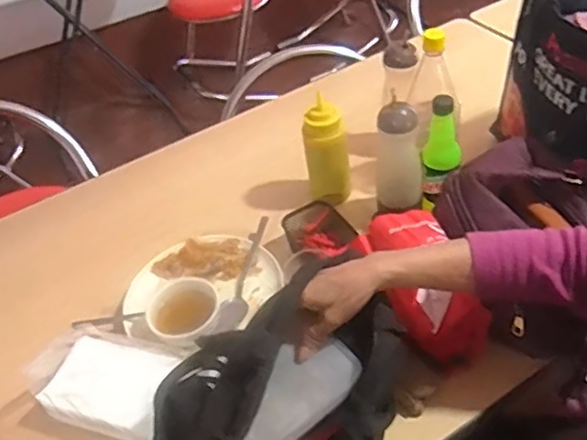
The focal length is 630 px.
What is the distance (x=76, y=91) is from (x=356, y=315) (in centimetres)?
208.4

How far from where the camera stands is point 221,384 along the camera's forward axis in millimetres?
634

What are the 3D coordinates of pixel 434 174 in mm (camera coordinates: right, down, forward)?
(210, -68, 935)

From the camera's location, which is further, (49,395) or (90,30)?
(90,30)

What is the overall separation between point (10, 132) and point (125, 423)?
6.736 ft

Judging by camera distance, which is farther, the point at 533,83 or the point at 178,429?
the point at 533,83

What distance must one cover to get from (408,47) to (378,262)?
42.9cm

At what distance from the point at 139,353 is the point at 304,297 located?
26.8 cm

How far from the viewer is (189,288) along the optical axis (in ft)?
2.907

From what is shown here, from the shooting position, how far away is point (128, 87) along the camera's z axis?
250.2 centimetres

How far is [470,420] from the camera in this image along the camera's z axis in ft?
2.421

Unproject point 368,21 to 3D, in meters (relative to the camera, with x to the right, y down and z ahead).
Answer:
(0.328, -0.868, 2.732)

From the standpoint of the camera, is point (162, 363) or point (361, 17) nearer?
point (162, 363)

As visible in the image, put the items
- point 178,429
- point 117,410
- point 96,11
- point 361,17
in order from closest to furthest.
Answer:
point 178,429
point 117,410
point 96,11
point 361,17

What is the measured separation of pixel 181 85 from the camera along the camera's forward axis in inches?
99.66

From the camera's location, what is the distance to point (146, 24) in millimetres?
2344

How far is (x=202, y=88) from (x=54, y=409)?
1840mm

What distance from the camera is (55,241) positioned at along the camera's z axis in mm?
1065

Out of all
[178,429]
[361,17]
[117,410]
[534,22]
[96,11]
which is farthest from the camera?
[361,17]

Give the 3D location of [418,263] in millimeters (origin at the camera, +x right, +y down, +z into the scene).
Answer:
(129, 45, 651)

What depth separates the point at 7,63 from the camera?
2.278m

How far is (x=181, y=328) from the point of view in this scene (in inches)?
34.08

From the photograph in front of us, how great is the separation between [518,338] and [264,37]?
221.6 centimetres
